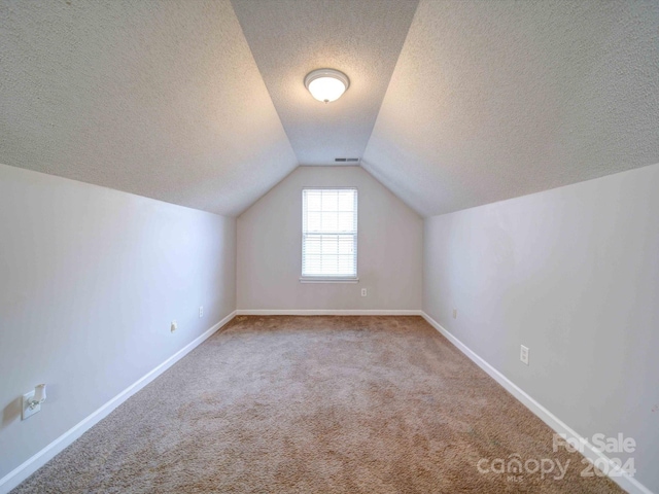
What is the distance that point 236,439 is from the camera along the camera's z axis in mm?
1561

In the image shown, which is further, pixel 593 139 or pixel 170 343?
pixel 170 343

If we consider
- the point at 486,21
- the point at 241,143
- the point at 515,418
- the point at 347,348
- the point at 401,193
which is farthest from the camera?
the point at 401,193

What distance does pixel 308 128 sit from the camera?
2.67 m

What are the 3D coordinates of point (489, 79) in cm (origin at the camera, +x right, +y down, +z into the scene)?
(84, -88, 134)

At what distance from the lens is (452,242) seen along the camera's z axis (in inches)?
125

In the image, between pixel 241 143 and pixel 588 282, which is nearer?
pixel 588 282

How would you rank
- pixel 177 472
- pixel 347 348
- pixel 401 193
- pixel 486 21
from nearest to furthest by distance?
pixel 486 21, pixel 177 472, pixel 347 348, pixel 401 193

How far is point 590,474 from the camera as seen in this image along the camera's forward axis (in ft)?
4.32

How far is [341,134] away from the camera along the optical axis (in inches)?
111

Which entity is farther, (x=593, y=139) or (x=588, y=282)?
(x=588, y=282)

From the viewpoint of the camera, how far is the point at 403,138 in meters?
2.38

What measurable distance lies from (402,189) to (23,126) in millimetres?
3487

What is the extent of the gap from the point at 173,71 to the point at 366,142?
2.12 m

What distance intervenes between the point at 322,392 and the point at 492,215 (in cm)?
219

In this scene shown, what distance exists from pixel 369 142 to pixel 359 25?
5.44 ft

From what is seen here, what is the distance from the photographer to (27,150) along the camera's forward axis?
1.25 metres

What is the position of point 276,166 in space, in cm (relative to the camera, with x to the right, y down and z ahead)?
(-71, -108, 342)

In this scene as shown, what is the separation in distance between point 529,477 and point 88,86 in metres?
2.90

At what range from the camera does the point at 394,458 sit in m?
1.43

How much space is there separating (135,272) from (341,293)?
2816 millimetres

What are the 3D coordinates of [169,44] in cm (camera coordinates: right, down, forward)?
(-79, -100, 126)

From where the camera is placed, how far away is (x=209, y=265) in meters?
3.34
